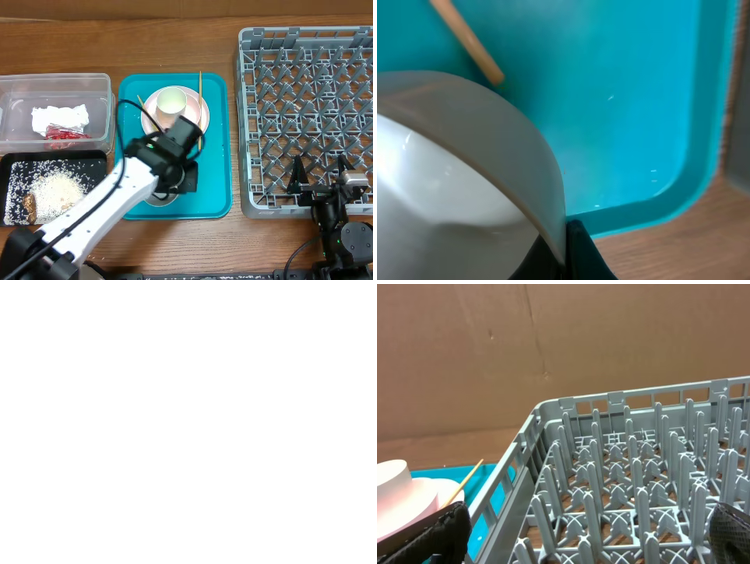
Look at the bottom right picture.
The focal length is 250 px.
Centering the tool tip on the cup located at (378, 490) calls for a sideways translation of twenty-six centimetres left.
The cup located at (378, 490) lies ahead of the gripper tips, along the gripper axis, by seventeen centimetres.
